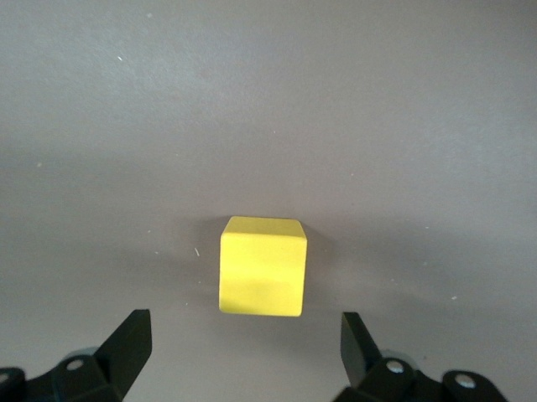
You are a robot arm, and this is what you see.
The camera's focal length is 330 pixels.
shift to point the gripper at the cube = 0.6 cm right; 2.1 cm up
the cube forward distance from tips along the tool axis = 2.4 cm
